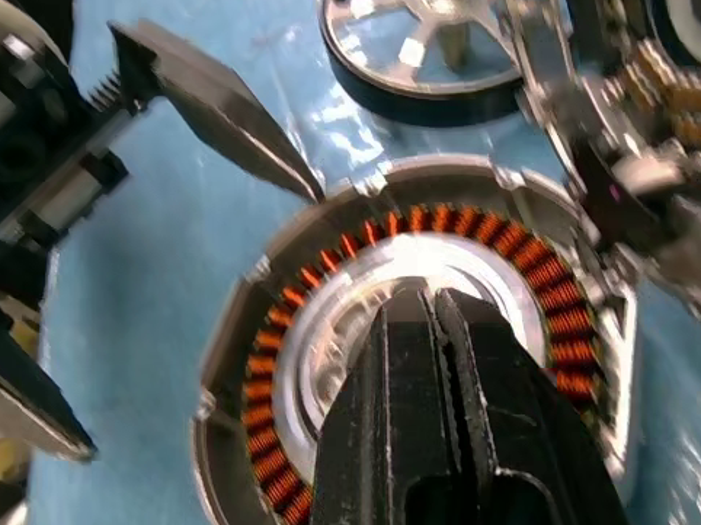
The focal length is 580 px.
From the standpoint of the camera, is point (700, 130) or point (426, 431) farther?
point (700, 130)

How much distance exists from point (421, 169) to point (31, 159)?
0.10 metres

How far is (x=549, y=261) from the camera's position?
0.12m

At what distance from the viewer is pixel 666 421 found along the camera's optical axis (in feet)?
0.44

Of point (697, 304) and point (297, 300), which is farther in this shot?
point (297, 300)

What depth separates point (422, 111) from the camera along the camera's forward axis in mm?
171

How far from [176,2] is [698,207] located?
330mm

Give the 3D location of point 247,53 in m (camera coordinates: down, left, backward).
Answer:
(-0.100, 0.049, -0.275)

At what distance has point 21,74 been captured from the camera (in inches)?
5.21

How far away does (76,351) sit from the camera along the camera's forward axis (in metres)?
0.23

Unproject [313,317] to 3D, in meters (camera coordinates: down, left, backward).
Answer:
(0.013, 0.008, -0.134)

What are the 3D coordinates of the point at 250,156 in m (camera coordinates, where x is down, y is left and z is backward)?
(-0.026, 0.024, -0.143)

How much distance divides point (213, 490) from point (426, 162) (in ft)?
0.28

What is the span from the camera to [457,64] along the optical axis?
190mm

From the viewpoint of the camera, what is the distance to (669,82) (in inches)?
3.27

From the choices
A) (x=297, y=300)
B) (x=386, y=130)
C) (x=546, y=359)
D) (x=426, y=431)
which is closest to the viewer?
(x=426, y=431)

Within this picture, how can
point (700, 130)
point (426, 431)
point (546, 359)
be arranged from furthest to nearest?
point (546, 359) > point (700, 130) > point (426, 431)

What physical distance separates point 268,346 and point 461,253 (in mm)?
49

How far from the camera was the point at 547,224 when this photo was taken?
0.12 m

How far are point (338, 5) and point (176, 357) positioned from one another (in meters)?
0.13

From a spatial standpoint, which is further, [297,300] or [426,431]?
[297,300]

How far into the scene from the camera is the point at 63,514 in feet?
0.64
